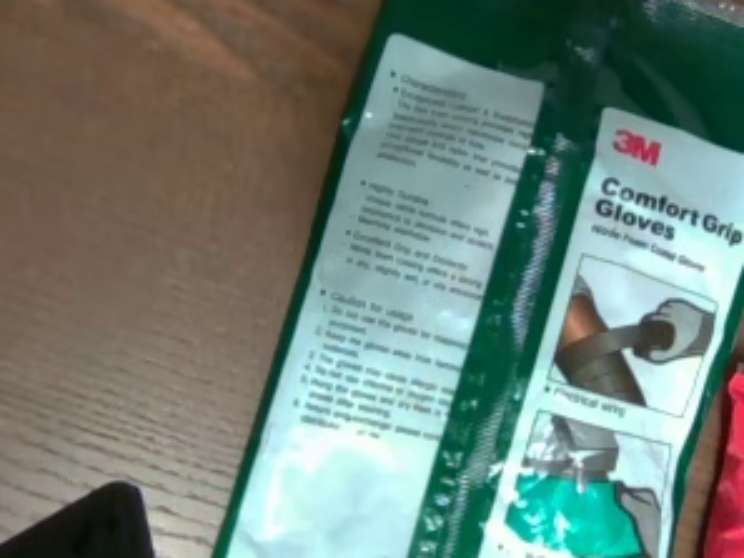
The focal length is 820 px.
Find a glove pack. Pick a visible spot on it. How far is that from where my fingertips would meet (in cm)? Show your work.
Where the fingertips would meet: pixel (471, 533), depth: about 9.5 cm
Glove pack: pixel (502, 344), depth: about 23.9 cm
Forward = object depth - fingertip depth = 23.9 - 9.5 = 14.4 cm
Right of the fingertips: about 0.7 cm
Down from the fingertips: about -0.5 cm
Total distance = sqrt(forward^2 + right^2 + down^2) = sqrt(14.4^2 + 0.7^2 + (-0.5)^2) = 14.4 cm
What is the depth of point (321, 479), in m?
0.23
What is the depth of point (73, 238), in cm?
23.3
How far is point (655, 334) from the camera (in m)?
0.25
